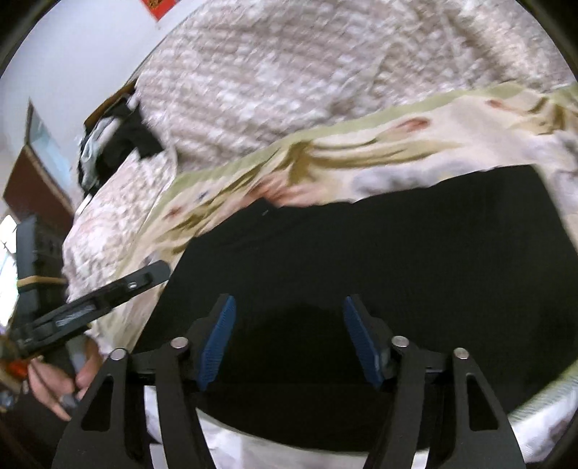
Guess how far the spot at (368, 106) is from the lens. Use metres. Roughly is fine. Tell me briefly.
Estimated at 0.38 meters.

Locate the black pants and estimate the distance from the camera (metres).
(379, 274), 0.14 meters

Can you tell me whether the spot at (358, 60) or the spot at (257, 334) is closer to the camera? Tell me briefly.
Pretty sure it's the spot at (257, 334).

